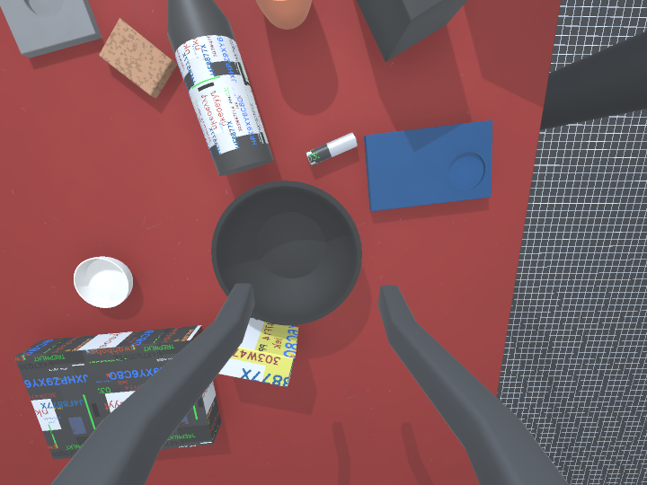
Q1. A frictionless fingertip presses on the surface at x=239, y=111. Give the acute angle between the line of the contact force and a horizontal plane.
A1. roughly 57 deg

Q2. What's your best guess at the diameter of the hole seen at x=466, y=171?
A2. roughly 3.8 centimetres

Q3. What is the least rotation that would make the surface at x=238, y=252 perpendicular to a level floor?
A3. roughly 41 deg

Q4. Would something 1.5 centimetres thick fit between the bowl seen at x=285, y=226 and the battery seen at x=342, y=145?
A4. yes

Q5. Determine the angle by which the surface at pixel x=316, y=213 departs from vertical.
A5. roughly 47 deg

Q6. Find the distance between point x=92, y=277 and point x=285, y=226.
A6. roughly 22.0 centimetres

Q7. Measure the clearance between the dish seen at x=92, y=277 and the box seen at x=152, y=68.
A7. roughly 17.0 centimetres

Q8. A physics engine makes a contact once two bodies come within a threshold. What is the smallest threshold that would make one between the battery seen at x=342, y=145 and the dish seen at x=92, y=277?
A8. roughly 22.6 centimetres

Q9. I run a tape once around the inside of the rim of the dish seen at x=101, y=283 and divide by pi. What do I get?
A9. roughly 5.4 centimetres

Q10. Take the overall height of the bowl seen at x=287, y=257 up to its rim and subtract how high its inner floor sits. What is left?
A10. roughly 4.4 centimetres

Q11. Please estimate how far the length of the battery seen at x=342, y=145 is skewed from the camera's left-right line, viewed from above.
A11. roughly 23 deg

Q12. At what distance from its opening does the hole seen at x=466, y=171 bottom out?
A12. roughly 0.3 centimetres

